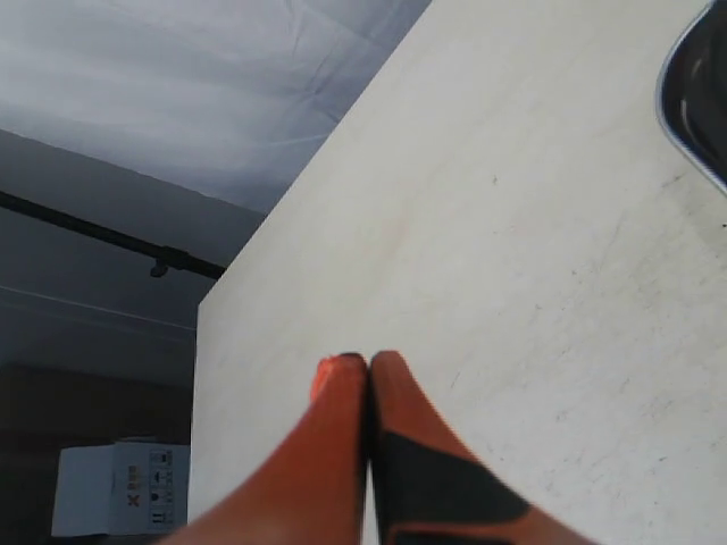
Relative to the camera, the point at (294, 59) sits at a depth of 23.9 inches.
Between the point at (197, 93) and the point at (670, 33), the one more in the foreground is the point at (670, 33).
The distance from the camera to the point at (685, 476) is 9.0 inches.
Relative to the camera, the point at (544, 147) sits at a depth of 13.8 inches.
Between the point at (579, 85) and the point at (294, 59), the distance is 13.8 inches.
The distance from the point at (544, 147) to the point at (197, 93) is 16.5 inches.
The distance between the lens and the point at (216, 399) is 25.2 inches.
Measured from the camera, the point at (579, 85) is 13.5 inches away.
